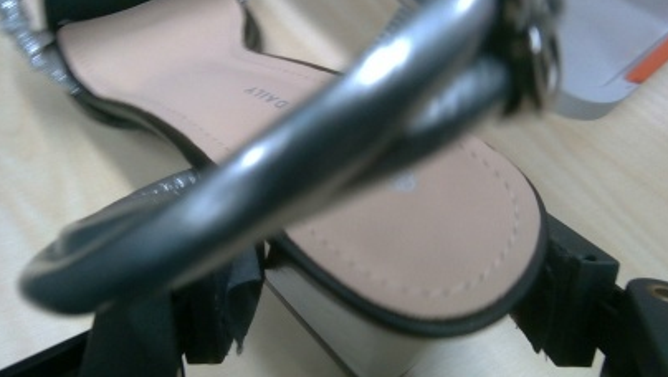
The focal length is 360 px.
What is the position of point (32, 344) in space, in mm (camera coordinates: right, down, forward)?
(-98, 51, 118)

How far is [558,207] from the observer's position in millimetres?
151

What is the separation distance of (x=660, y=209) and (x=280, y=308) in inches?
6.59

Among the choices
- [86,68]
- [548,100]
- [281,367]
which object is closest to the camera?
[281,367]

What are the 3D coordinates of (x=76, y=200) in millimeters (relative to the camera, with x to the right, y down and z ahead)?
(-102, 5, 144)

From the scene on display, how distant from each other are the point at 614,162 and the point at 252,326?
0.566 feet

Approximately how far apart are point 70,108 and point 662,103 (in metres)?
0.28

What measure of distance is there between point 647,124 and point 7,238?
0.28m

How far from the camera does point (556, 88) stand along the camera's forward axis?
0.557 feet

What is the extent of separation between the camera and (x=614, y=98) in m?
0.17

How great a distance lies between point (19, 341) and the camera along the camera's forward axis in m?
0.12

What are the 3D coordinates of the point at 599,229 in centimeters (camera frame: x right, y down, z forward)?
(11.2, 1.7, 14.8)

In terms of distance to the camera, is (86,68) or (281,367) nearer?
(281,367)

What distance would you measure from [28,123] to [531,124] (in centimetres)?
22.6

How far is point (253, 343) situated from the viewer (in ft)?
0.41

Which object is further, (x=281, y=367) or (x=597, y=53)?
(x=597, y=53)

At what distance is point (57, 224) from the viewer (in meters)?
0.14

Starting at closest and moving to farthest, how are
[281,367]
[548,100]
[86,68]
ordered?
[281,367], [86,68], [548,100]

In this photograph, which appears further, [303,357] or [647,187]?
[647,187]

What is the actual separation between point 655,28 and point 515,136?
0.376ft

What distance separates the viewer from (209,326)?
0.07 m

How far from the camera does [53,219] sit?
0.459 ft

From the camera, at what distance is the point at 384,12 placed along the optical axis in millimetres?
194
